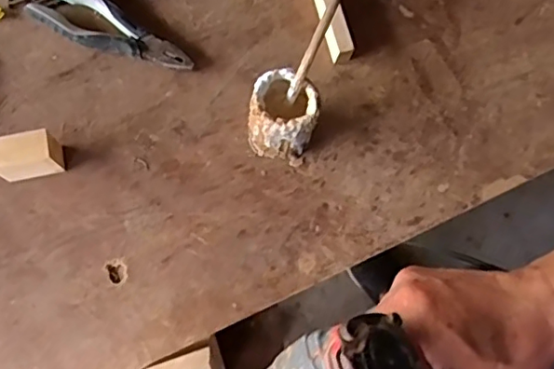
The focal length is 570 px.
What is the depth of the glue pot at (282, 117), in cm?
57.1
